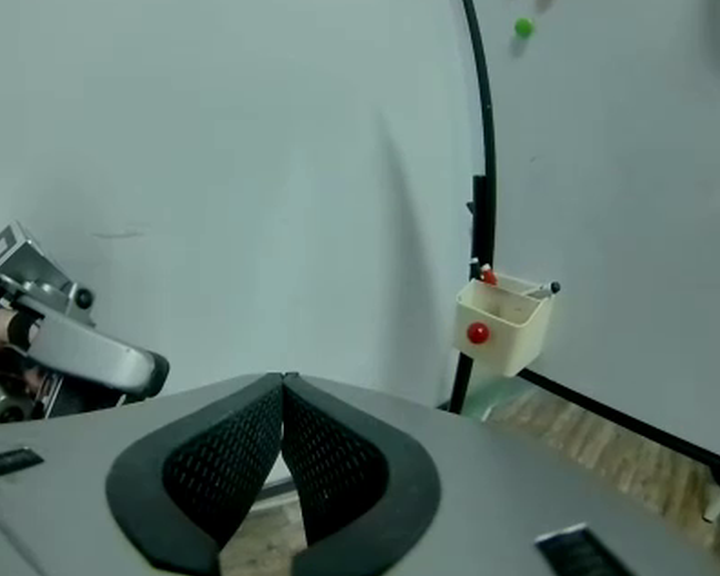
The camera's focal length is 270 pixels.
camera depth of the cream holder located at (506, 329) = 14.1 inches.
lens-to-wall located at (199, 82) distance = 16.7 inches.
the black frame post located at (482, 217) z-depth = 17.5 inches.
